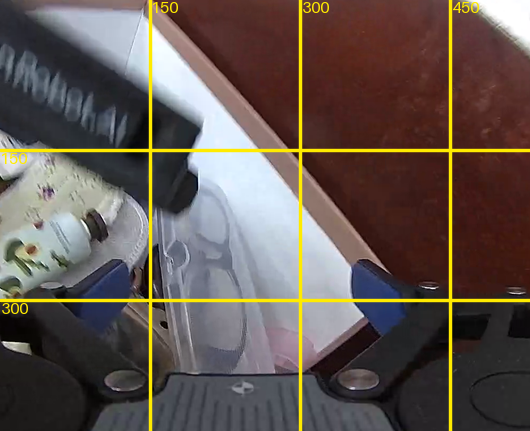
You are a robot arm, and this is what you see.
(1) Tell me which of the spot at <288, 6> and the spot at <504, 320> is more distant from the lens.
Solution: The spot at <288, 6> is more distant.
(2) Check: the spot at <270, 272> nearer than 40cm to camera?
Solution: yes
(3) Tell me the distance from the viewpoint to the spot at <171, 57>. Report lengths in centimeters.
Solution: Roughly 28.5cm from the viewpoint.
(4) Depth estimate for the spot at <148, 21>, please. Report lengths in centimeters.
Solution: The spot at <148, 21> sits about 29.8cm away.
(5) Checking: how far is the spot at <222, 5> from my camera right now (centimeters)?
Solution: Estimated at 25.7cm.
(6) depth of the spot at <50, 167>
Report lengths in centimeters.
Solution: Close to 21.0cm.
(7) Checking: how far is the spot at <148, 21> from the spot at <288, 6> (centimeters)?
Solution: That's roughly 14.3cm.
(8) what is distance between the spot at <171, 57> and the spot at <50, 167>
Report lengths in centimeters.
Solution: It comes to 13.3cm.
